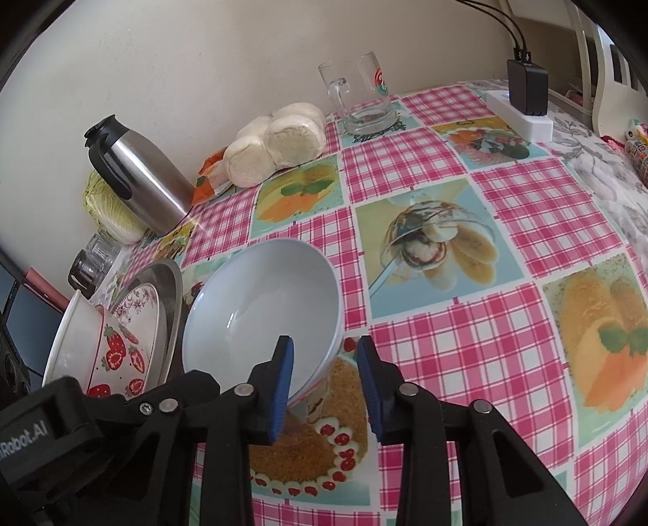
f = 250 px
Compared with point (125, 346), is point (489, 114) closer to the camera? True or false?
False.

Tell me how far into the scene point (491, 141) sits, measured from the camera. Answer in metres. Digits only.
0.217

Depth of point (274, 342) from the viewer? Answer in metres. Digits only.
0.157

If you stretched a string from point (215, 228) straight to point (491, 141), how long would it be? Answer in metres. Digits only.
0.375

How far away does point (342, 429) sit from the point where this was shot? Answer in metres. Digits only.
0.128

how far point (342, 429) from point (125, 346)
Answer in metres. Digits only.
0.180

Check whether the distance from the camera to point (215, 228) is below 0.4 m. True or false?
True.

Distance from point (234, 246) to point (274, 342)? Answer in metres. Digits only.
0.167

